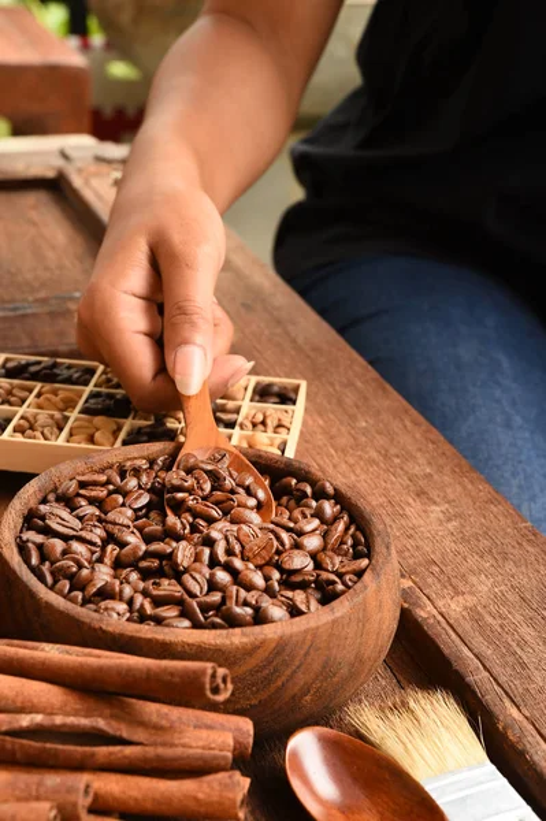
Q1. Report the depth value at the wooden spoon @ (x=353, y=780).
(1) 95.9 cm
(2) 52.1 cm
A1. 2

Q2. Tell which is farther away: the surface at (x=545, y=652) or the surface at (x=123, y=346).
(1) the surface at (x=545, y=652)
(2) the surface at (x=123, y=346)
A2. 2

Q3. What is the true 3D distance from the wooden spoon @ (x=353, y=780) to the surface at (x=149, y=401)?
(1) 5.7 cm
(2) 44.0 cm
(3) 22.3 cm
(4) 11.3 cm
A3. 3

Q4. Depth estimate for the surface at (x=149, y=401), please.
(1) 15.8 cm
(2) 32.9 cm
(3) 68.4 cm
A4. 3

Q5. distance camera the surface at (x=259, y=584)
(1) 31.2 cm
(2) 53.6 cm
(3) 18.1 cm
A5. 2

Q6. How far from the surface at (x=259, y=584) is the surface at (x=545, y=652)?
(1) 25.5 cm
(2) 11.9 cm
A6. 2

